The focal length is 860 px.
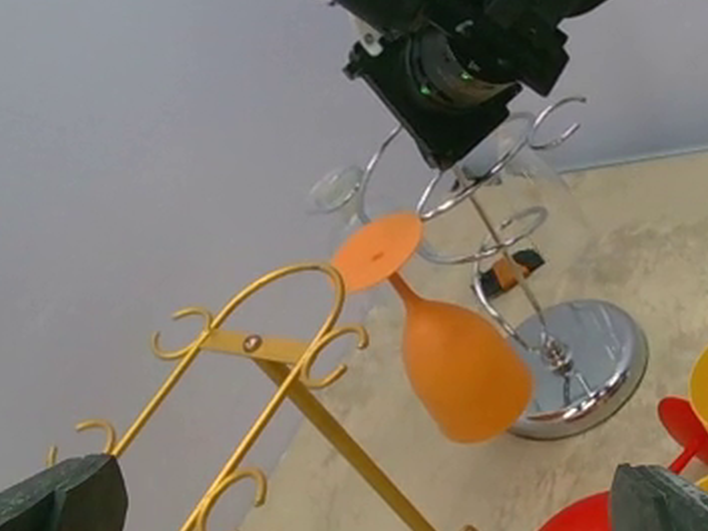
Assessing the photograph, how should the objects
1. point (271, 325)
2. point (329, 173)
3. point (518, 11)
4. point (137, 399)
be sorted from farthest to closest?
point (329, 173)
point (271, 325)
point (137, 399)
point (518, 11)

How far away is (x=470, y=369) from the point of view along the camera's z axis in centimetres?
60.8

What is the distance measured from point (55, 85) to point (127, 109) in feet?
0.224

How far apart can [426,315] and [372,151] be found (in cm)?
45.4

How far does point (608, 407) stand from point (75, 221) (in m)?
0.478

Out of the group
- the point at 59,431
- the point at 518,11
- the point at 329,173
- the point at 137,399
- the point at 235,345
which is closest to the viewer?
the point at 235,345

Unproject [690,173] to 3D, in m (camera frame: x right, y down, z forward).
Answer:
(0.341, -0.092, 0.859)

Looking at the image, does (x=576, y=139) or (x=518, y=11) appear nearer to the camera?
(x=518, y=11)

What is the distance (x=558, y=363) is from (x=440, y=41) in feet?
1.137

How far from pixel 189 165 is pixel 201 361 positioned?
0.189 meters

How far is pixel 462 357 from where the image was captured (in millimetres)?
607

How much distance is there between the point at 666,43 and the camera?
2.851ft

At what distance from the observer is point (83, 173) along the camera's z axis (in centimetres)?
77.3

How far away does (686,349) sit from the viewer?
2.266ft

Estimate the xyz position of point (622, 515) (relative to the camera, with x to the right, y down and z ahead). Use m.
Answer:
(0.044, 0.041, 0.136)

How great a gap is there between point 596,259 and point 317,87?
0.361 m

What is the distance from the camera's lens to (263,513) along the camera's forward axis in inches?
33.03

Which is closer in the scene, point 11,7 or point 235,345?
point 235,345

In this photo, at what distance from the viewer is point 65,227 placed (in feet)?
2.483

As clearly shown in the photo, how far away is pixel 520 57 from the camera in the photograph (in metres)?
0.463

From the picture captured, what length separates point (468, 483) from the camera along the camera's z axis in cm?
71.7

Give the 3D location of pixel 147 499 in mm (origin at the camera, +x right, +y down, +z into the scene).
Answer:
(-188, 216, 787)

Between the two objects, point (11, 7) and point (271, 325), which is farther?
point (271, 325)
